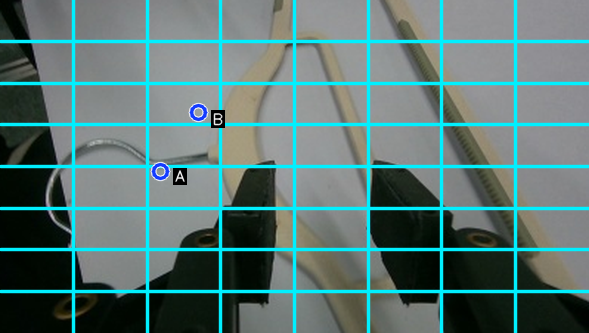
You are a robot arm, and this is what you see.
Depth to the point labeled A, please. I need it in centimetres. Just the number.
15.3
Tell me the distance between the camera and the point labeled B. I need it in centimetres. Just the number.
17.0
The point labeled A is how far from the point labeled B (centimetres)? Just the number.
3.8
